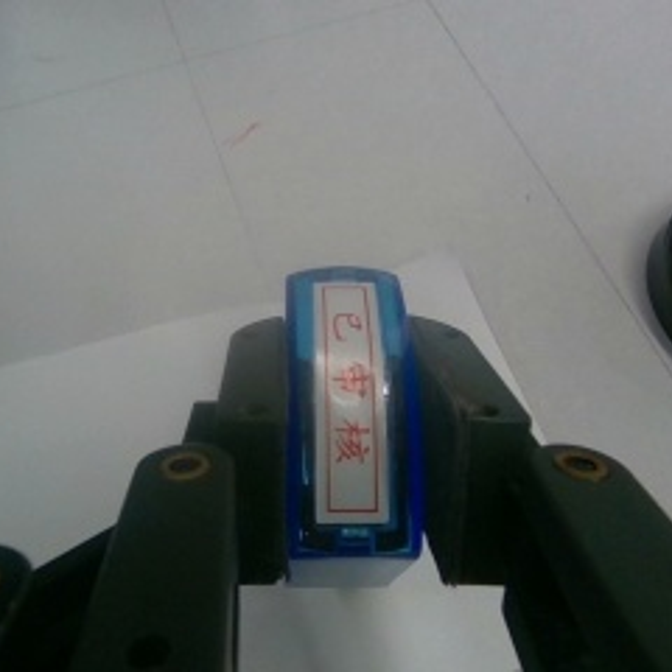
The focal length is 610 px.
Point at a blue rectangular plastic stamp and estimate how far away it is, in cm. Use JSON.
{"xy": [354, 460], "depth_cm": 8.8}
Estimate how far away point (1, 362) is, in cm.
16.7
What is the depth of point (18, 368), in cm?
16.5
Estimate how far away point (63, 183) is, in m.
0.193
